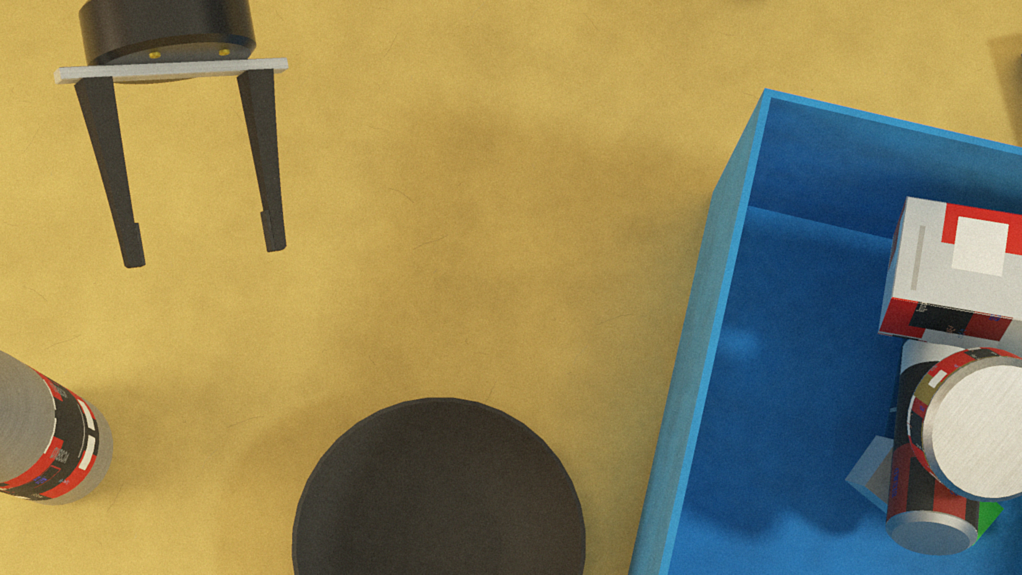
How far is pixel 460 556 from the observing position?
3.526ft

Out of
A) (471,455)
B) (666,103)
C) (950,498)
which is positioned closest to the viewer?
(950,498)

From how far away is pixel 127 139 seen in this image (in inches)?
44.78

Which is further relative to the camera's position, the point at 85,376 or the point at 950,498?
the point at 85,376

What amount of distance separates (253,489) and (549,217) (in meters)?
0.276

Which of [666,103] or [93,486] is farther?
[666,103]

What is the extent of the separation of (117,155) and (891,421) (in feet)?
1.848

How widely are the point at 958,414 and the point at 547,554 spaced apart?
0.957 feet

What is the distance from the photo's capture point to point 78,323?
1109 millimetres

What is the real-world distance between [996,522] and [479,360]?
36.5 cm

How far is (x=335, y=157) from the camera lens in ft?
3.729

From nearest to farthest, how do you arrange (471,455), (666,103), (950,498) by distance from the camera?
(950,498), (471,455), (666,103)

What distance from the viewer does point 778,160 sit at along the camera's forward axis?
1.021m

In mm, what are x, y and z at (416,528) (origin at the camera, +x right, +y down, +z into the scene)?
(-63, 161, 1078)

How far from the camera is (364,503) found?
42.27 inches

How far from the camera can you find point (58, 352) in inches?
43.48

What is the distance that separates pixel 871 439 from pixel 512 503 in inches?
9.76

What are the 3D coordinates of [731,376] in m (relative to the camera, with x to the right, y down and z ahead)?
(0.151, 0.061, 1.104)

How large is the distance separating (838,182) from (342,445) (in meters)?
0.361

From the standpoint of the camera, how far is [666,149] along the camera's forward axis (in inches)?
44.92

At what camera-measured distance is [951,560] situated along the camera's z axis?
1.079 meters

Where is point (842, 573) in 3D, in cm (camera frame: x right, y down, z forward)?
(22.1, 19.1, 107.7)
